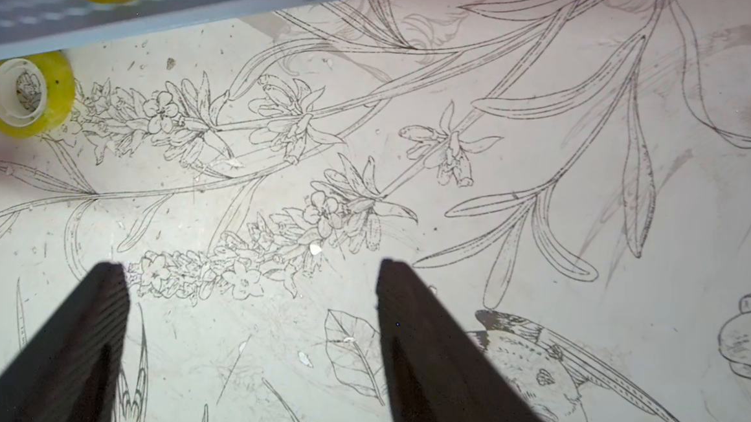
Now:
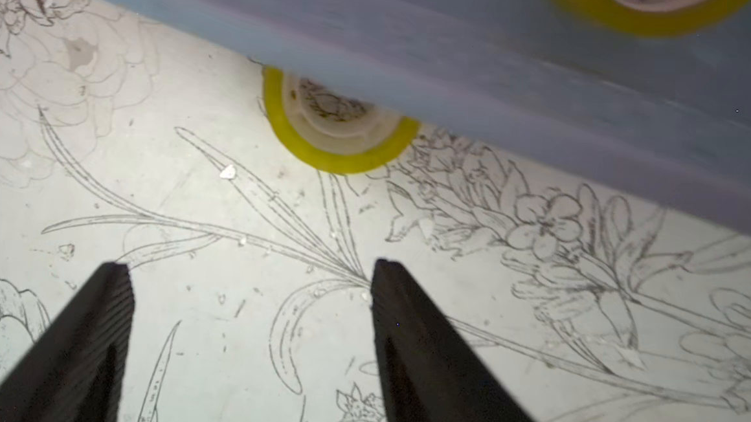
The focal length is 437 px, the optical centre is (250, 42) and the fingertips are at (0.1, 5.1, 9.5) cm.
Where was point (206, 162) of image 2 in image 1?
out of view
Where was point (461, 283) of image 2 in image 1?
[140, 168]
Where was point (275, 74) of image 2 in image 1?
out of view
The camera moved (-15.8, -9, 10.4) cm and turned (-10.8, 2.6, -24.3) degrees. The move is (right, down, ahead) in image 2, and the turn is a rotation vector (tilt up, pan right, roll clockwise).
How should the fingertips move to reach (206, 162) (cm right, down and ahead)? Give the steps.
In image 1: out of view, so can't triangulate
Depth by eye: about 15.9 cm
Right of the camera: about -1.6 cm
Down from the camera: about 4.1 cm
Offset = (right, down, depth) - fingertips = (-1.6, 4.1, 15.9) - (0.1, 5.1, 9.5) = (-1.7, -1.0, 6.4) cm
Between the fingers? no
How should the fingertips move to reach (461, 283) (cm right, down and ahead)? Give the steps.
In image 1: (140, 168)
Lens distortion: small
With the camera's turn undone = (140, 168) rotated by (10.8, -2.6, 24.3) degrees = (97, 27)
Disparity in x = 97 - 461 = -364 px
Pixels from centre = 97 - 250 = -153 px
Depth = (focal length * move right - pixels from centre * move ahead) / disparity = (437 * (-15.8) - (-153) * 10.4) / (-364) = (-6904.6 - (-1591.2)) / (-364) = -5313.4 / (-364) = 14.6 cm
Right of the camera: about 7.1 cm
Down from the camera: about 7.5 cm
Offset = (right, down, depth) - fingertips = (7.1, 7.5, 14.6) - (0.1, 5.1, 9.5) = (7.0, 2.4, 5.1) cm
Between the fingers? no
